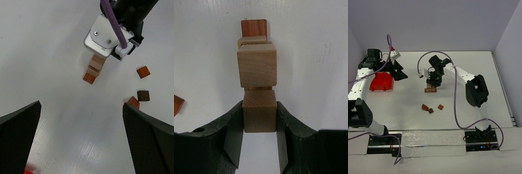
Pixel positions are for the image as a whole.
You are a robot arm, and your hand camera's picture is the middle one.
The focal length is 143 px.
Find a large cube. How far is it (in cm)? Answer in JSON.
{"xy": [256, 65], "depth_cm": 10.9}
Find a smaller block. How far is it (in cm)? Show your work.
Location: (252, 40)
Opposite edges: (237, 43), (265, 37)
Size in the image = √((265 - 237)² + (43 - 37)²) = 29 px
Physical size ≈ 3.0 cm
Depth = focal length × physical size / size in the image = 143 × 3.0 / 29 = 14.8 cm
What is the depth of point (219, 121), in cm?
9.0
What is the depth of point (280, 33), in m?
0.183
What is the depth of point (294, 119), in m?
0.094
